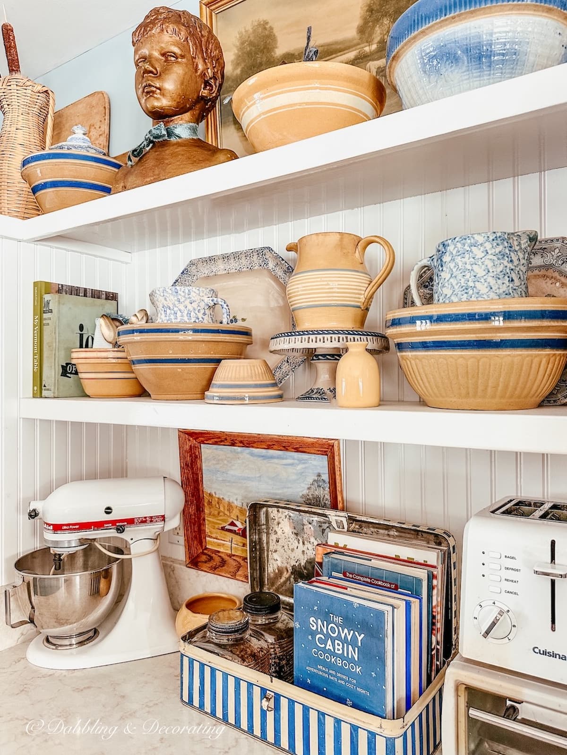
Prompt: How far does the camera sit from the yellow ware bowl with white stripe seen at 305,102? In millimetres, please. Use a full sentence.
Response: From where the picture was taken, the yellow ware bowl with white stripe seen at 305,102 is about 1320 millimetres away.

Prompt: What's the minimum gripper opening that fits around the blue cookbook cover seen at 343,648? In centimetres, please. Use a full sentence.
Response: The width across the blue cookbook cover seen at 343,648 works out to 18.8 centimetres.

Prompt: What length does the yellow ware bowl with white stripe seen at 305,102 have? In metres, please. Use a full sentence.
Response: End to end, the yellow ware bowl with white stripe seen at 305,102 spans about 0.252 metres.

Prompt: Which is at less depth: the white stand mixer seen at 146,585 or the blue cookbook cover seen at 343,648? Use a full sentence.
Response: Weighing the white stand mixer seen at 146,585 against the blue cookbook cover seen at 343,648 for camera distance, the nearer is the blue cookbook cover.

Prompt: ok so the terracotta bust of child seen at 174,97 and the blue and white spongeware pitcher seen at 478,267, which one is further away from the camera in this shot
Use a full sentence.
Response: Of the terracotta bust of child seen at 174,97 and the blue and white spongeware pitcher seen at 478,267, the more distant from the viewpoint is the terracotta bust of child.

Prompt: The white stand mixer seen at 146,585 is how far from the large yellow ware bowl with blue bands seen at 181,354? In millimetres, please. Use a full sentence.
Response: From the large yellow ware bowl with blue bands seen at 181,354 to the white stand mixer seen at 146,585 it is 533 millimetres.

